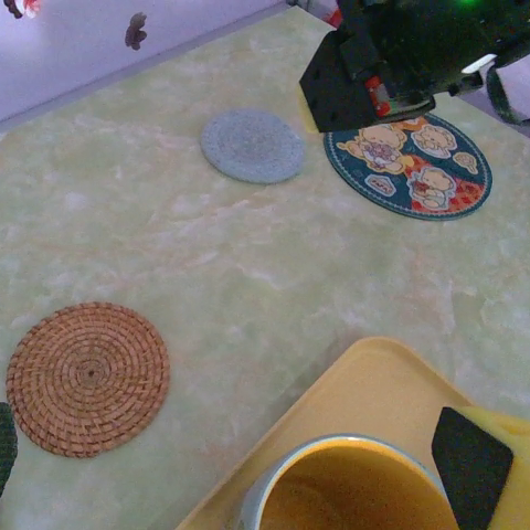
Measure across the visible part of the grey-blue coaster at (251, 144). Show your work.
True size ~ 10.6 cm
Edges: (202, 133), (302, 158)
Size in pixels = sqrt((302 - 202)**2 + (158 - 133)**2) = 103 px
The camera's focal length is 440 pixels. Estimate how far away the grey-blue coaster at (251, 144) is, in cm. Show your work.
Distance = focal length * true size / size in pixels = 440 * 10.6 / 103 = 45.3 cm
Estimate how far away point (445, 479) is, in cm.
9.2
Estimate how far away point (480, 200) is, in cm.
43.8
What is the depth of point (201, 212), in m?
0.391
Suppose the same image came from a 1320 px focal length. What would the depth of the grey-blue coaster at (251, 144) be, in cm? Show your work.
Distance = focal length * true size / size in pixels = 1320 * 10.6 / 103 = 135.8 cm
